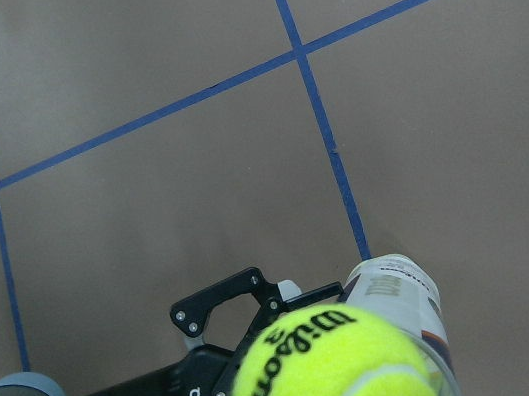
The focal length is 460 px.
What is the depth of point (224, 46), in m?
0.472
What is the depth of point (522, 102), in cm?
38.3
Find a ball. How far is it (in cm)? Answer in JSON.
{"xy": [331, 355], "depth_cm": 14.3}
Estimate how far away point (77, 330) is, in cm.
49.4
